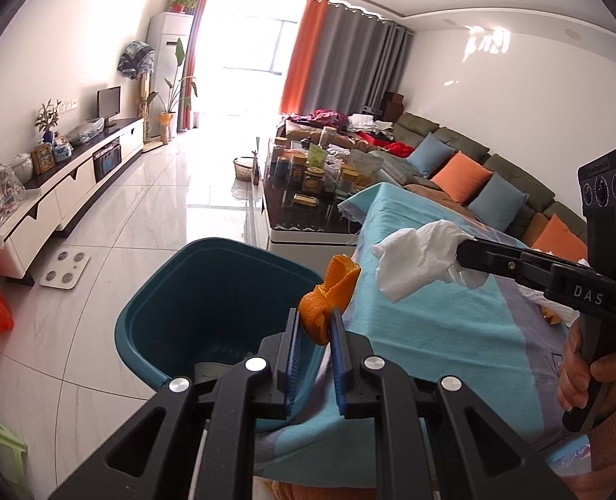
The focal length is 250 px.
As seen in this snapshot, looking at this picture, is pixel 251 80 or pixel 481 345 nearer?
pixel 481 345

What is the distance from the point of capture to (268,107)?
339.8 cm

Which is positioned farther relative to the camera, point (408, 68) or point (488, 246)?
point (408, 68)

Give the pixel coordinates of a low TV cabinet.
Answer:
(73, 183)

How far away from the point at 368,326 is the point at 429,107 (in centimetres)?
328.5

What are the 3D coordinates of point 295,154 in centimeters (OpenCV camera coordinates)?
(-5.6, -43.4, 109.3)

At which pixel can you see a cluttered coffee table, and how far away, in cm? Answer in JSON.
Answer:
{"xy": [311, 192], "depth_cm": 107.5}

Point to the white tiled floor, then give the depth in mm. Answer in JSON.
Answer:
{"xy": [147, 208], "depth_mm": 1429}

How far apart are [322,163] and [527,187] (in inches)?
58.90

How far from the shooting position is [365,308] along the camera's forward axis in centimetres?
20.1

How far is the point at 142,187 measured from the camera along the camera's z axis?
63.94 inches

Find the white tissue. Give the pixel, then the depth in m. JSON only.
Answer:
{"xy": [417, 261], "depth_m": 0.147}

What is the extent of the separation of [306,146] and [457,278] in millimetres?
1622

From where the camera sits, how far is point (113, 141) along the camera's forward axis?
4.645 ft

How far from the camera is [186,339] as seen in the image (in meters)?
0.295

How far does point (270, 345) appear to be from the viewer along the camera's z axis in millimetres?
93

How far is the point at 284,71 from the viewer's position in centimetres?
278.9

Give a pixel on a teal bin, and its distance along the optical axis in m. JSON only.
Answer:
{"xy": [179, 302], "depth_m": 0.271}

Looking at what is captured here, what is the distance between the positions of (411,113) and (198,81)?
9.602ft

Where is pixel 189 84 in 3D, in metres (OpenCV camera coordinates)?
(-1.540, -2.122, 2.466)

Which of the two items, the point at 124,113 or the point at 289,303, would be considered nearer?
the point at 289,303

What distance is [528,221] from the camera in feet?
3.927
